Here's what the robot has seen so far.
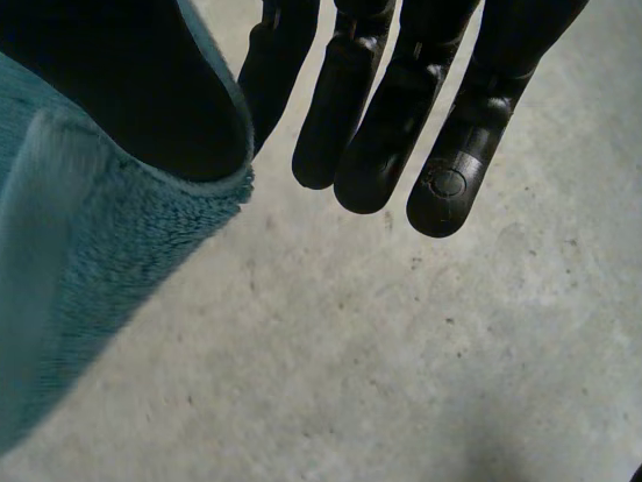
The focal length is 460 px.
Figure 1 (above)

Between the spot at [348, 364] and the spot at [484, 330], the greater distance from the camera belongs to the spot at [484, 330].
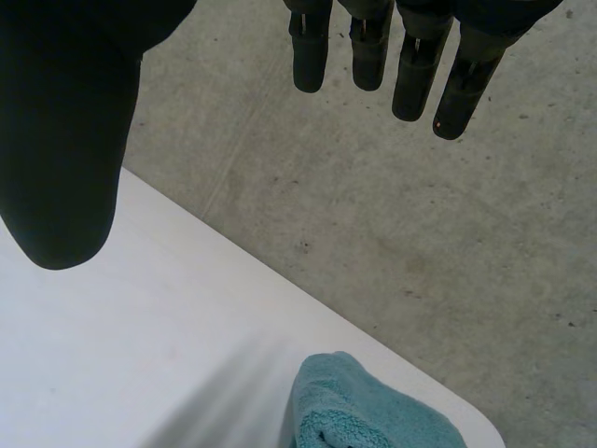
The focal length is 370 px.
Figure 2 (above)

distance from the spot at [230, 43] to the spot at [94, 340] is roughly 0.57 m
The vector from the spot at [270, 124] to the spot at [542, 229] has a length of 0.49 m.
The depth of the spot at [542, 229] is 0.58 m.
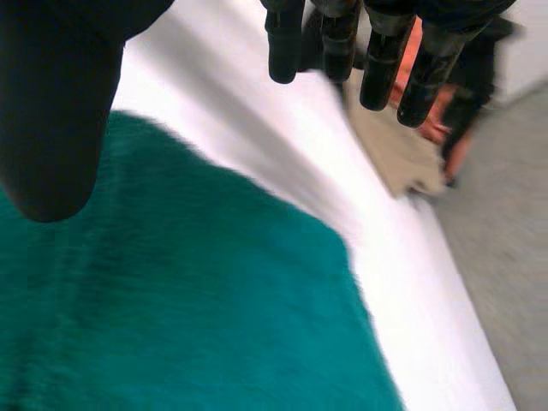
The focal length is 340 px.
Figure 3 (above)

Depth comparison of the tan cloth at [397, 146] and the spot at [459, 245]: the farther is the spot at [459, 245].
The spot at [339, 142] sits 0.51 m from the camera.
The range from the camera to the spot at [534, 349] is 0.58 m.
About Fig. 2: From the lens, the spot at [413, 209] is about 0.63 m away.
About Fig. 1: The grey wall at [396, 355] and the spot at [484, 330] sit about 0.16 m from each other.
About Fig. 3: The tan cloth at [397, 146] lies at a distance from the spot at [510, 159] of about 0.35 m.
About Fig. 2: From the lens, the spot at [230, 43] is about 0.68 m away.
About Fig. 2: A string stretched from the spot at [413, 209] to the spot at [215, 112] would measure 0.41 m.
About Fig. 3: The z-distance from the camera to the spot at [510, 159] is 0.76 m.
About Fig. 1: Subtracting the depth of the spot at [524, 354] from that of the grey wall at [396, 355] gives -0.10 m.
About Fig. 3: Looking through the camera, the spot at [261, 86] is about 0.41 m away.
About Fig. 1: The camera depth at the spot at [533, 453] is 0.72 m.
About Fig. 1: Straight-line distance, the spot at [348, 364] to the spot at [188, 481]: 0.23 m.
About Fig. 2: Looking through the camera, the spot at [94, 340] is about 0.34 m away.
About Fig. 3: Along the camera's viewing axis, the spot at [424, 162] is 0.61 m out.
